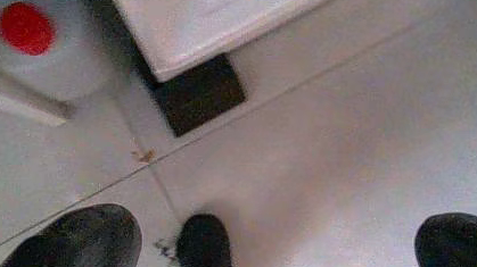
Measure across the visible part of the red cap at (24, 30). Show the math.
Real size ≈ 3.9 cm
Edges: (15, 49), (36, 8)
Apparent size = sqrt((36 - 15)^2 + (49 - 8)^2) = 46 px
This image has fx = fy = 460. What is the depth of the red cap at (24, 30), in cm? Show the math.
Distance from the camera = focal length * real size / apparent size = 460 * 3.9 / 46 = 39.0 cm
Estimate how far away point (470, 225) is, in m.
0.089
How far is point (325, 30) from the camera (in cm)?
62.8
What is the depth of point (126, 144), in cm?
62.5
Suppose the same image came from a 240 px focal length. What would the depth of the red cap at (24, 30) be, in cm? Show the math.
Distance from the camera = focal length * real size / apparent size = 240 * 3.9 / 46 = 20.3 cm
